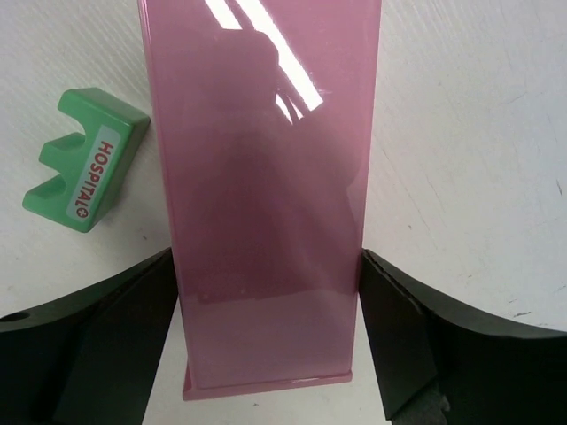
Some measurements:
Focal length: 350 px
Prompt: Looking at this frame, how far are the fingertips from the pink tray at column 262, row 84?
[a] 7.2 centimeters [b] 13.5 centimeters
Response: [a] 7.2 centimeters

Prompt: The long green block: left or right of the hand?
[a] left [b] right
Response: [a] left

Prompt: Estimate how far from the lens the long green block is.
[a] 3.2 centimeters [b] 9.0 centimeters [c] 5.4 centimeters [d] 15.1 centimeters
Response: [d] 15.1 centimeters

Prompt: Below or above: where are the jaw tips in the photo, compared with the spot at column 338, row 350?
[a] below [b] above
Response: [b] above

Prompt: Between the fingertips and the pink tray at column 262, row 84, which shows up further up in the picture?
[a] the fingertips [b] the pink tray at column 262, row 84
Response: [b] the pink tray at column 262, row 84

